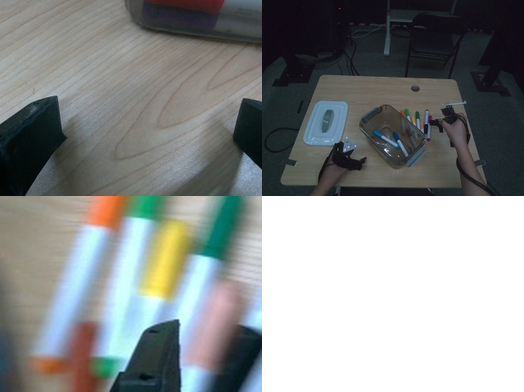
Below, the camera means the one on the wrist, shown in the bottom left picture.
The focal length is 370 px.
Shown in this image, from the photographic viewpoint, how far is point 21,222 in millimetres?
281

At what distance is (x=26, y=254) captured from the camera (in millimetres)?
267

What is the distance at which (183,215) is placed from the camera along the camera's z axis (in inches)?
8.68

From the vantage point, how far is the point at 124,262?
0.21m

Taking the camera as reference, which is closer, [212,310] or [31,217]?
[212,310]

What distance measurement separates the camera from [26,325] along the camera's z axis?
244 mm

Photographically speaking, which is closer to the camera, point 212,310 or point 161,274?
point 212,310

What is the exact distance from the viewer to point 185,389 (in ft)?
0.55

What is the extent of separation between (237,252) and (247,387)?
0.08m

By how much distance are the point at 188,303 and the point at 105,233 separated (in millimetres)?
74

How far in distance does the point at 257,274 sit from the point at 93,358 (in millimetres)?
97

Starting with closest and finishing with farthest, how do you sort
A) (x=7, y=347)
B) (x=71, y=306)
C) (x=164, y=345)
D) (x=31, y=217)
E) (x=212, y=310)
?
(x=164, y=345) → (x=212, y=310) → (x=71, y=306) → (x=7, y=347) → (x=31, y=217)

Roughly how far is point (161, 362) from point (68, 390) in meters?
0.12

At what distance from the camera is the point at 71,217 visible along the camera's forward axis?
0.26 meters

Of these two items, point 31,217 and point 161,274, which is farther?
point 31,217

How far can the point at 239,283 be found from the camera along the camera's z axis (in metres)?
0.19

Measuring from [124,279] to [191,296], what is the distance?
0.04m

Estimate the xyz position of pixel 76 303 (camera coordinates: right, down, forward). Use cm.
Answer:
(-3.0, 0.6, 22.0)

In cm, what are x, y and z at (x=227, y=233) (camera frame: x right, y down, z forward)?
(5.0, -3.1, 19.0)

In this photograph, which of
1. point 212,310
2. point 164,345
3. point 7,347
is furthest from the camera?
point 7,347

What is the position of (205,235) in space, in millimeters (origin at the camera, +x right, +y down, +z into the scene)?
(39, -30, 191)

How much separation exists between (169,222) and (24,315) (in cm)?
11.1

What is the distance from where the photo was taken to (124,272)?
0.680ft
